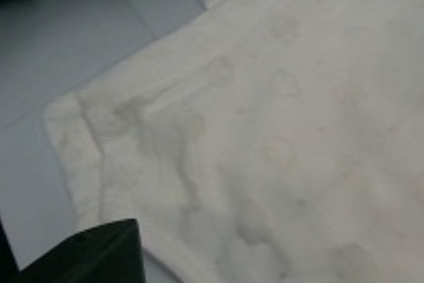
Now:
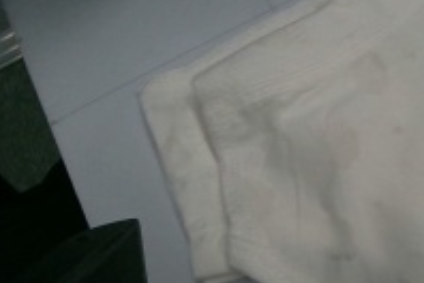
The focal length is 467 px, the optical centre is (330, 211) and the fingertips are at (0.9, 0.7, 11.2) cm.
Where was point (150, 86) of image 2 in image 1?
[50, 104]
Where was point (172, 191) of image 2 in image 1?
[65, 181]
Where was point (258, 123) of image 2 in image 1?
[129, 119]
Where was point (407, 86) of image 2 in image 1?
[248, 79]
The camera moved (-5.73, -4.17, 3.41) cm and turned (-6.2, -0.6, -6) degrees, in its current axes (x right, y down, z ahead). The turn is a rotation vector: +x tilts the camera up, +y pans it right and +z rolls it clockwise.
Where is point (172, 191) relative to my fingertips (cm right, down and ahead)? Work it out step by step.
Match in image 1: (65, 181)
Lens distortion: small
With the camera's turn undone = (65, 181) rotated by (6.2, 0.6, 6) degrees = (74, 102)
Parallax in x = 74 - 172 = -98 px
Pixels from centre = 74 - 330 = -256 px
Depth = (focal length * move right - pixels from centre * move ahead) / parallax = (467 * (-5.73) - (-256) * 3.41) / (-98) = (-2675.91 - (-872.96)) / (-98) = -1802.95 / (-98) = 18.4 cm
Right of the camera = (x - centre x) * depth / focal length = (172 - 330) * 18.4 / 467 = -6.2 cm
Down from the camera = (y - centre y) * depth / focal length = (191 - 211) * 18.4 / 467 = -0.8 cm
From the fingertips = (right, down, depth) - fingertips = (-6.2, -0.8, 18.4) - (0.9, 0.7, 11.2) = (-7.1, -1.5, 7.2) cm
Between the fingers? no
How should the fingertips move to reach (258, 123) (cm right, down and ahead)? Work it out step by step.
Match in image 1: (129, 119)
Lens distortion: small
With the camera's turn undone = (129, 119) rotated by (6.2, 0.6, 6) degrees = (142, 45)
Parallax in x = 142 - 258 = -116 px
Pixels from centre = 142 - 330 = -188 px
Depth = (focal length * move right - pixels from centre * move ahead) / parallax = (467 * (-5.73) - (-188) * 3.41) / (-116) = (-2675.91 - (-641.08)) / (-116) = -2034.83 / (-116) = 17.5 cm
Right of the camera = (x - centre x) * depth / focal length = (258 - 330) * 17.5 / 467 = -2.7 cm
Down from the camera = (y - centre y) * depth / focal length = (123 - 211) * 17.5 / 467 = -3.3 cm
From the fingertips = (right, down, depth) - fingertips = (-2.7, -3.3, 17.5) - (0.9, 0.7, 11.2) = (-3.6, -4.0, 6.3) cm
Between the fingers? no
